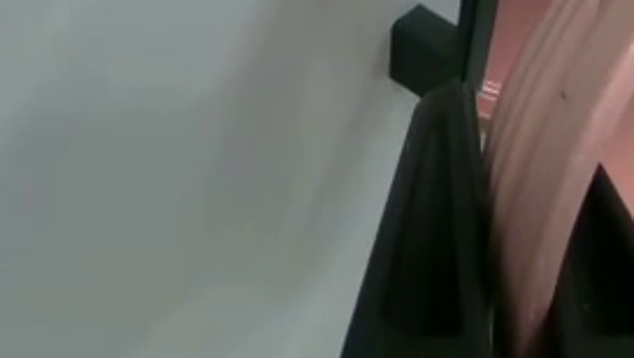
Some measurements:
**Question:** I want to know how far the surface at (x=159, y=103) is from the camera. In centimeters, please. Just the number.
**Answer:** 11.9

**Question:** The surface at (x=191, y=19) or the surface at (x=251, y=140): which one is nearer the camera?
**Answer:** surface at (x=191, y=19)

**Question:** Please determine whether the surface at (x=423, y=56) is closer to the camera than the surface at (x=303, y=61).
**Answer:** Nope

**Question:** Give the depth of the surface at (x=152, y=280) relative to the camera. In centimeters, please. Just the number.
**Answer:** 14.5

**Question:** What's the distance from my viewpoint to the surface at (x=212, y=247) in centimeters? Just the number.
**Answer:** 15.2

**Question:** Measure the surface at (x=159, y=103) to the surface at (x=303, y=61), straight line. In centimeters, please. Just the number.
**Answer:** 2.9

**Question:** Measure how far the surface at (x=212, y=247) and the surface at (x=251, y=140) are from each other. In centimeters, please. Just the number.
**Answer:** 2.4

